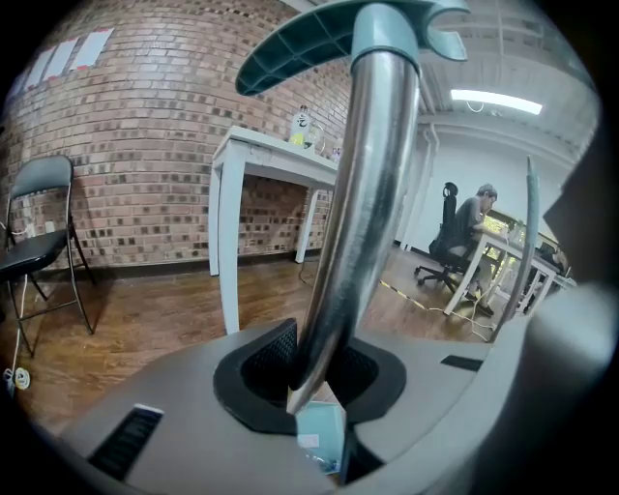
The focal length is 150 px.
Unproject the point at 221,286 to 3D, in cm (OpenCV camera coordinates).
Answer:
(-29.2, 15.1, 45.4)

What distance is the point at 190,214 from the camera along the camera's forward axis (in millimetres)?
745

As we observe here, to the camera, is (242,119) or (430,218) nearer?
(242,119)

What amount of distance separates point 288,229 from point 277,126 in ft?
2.65

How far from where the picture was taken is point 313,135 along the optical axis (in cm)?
58.3

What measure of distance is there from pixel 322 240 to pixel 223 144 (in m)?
1.32

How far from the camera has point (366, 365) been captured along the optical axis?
0.183 ft

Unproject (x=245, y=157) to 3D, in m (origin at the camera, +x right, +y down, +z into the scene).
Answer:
(-0.160, -0.229, 0.339)

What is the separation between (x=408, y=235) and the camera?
2.82 metres

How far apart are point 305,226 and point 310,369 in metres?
1.19

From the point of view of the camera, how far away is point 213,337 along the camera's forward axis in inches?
20.00

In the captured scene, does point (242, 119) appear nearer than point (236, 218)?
No

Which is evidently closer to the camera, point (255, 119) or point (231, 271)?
point (231, 271)

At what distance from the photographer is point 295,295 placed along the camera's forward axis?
916 mm

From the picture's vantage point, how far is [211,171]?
0.67 meters

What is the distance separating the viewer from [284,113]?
837 millimetres

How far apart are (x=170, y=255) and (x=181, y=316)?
0.43 metres

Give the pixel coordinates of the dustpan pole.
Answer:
(358,193)
